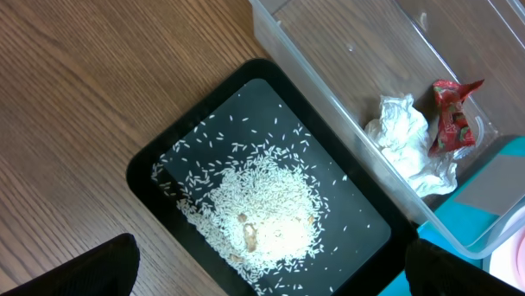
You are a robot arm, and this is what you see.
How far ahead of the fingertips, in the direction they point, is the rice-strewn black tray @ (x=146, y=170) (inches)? Still 7.5 inches.
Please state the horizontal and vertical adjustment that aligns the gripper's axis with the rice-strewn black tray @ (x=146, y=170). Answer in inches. The gripper should go 5.4 inches left and 3.1 inches down.
